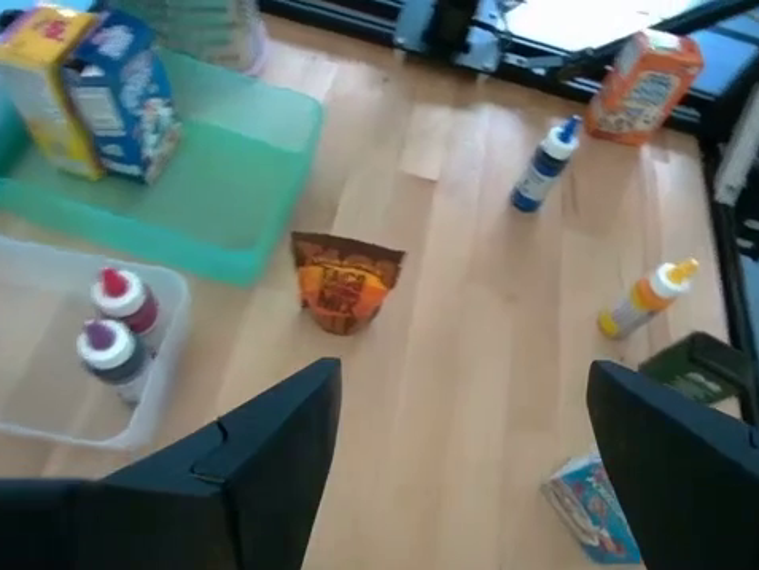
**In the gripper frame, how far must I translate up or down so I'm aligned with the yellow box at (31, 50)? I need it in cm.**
up: 9.3 centimeters

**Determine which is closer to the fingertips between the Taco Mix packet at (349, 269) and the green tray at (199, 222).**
the Taco Mix packet

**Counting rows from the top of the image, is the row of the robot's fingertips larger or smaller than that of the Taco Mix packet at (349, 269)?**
larger

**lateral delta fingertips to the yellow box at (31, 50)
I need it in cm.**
left: 28.6 centimeters

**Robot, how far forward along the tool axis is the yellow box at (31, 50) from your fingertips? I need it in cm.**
30.3 centimeters

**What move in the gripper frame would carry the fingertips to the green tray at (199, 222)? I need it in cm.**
left: 20.8 centimeters, down: 4.5 centimeters and forward: 36.5 centimeters

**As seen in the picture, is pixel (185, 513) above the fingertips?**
no

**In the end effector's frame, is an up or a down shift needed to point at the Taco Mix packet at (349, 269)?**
down

